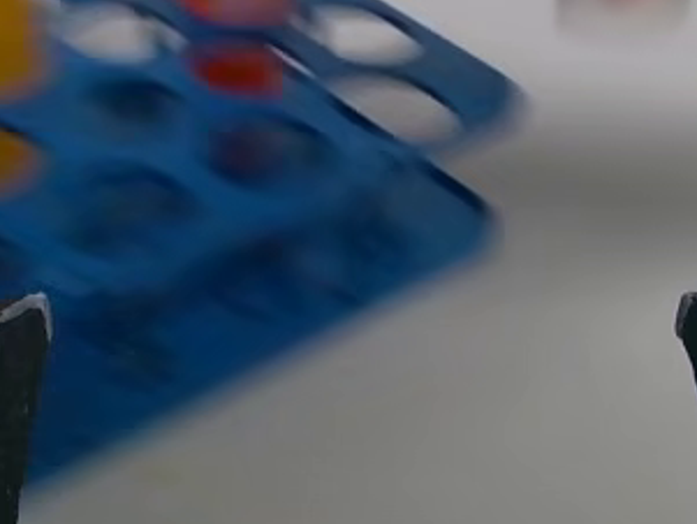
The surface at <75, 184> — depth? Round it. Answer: 0.18 metres.
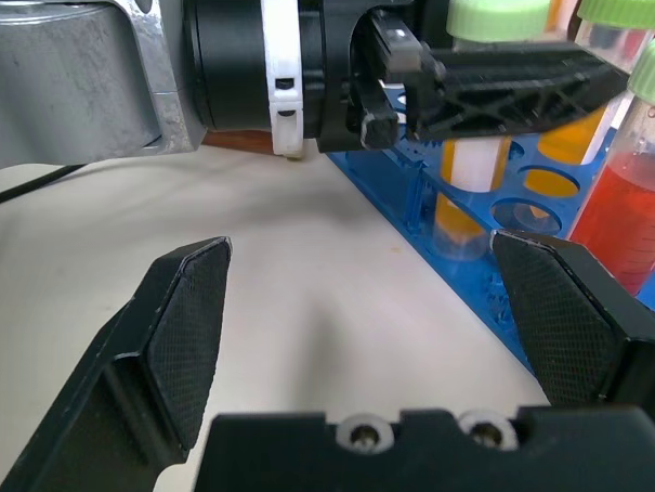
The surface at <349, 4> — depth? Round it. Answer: 0.12 metres.
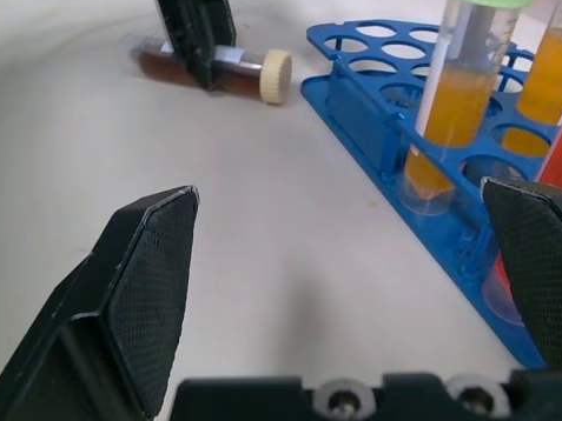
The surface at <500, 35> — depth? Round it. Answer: 0.17 metres.
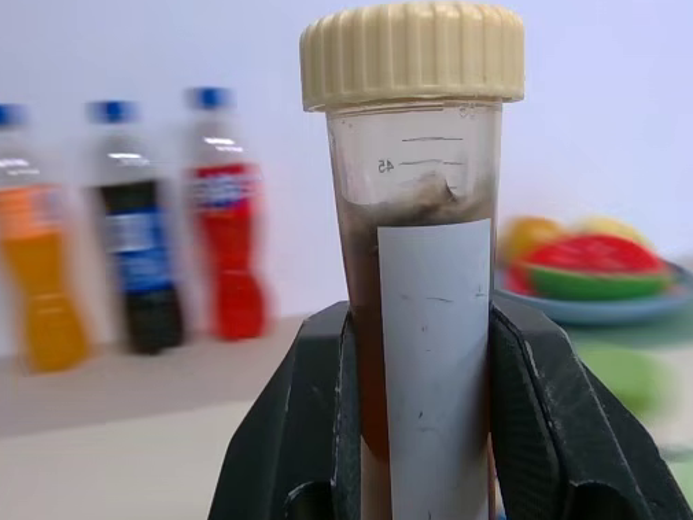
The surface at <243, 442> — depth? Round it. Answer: 0.07 metres.
